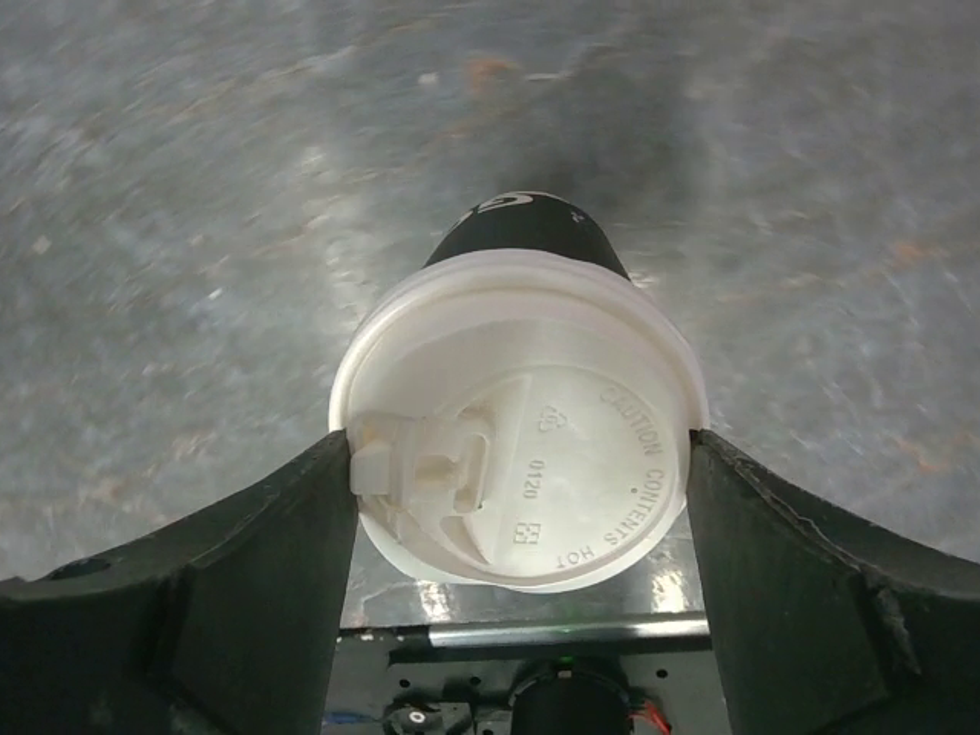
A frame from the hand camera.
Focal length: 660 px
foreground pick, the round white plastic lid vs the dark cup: the round white plastic lid
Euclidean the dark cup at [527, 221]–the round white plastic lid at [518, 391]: 79 millimeters
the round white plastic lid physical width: 77 millimeters
